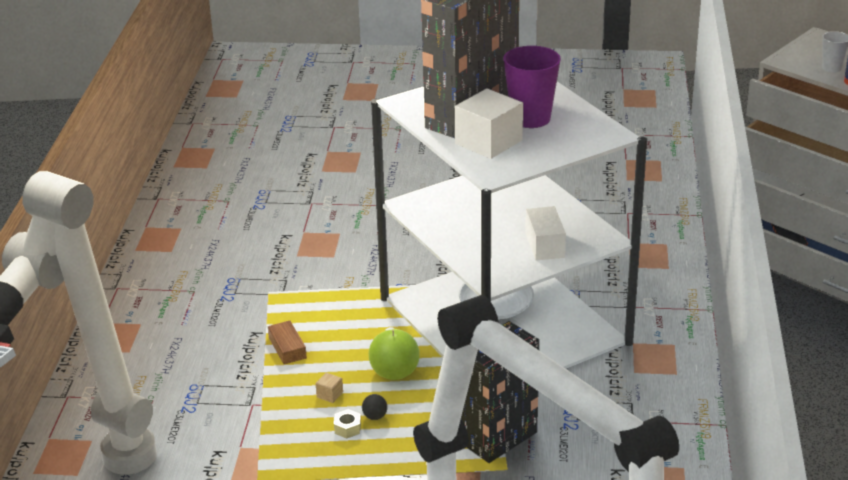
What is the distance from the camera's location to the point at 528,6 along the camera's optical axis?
3708mm

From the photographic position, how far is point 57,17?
16.486 feet

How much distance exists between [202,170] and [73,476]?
0.882m

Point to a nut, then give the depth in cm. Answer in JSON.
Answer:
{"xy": [347, 424], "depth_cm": 224.3}

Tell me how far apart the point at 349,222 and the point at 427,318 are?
0.345 m

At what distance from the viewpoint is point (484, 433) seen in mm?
2169

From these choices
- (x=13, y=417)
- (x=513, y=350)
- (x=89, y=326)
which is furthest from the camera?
(x=13, y=417)

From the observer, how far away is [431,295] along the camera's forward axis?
2.541m

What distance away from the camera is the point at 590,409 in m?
1.733

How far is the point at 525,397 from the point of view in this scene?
7.175 ft

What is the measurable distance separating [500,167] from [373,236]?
23.62 inches

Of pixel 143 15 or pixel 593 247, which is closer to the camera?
pixel 593 247

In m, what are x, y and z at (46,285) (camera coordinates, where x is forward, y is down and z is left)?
(1.969, 0.060, 0.500)

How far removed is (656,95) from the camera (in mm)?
3141

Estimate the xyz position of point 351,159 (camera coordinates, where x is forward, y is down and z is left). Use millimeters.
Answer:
(2947, -160, 144)

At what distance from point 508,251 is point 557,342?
20.6 centimetres

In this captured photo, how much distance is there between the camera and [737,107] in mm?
2622

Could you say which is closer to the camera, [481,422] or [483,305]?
[483,305]
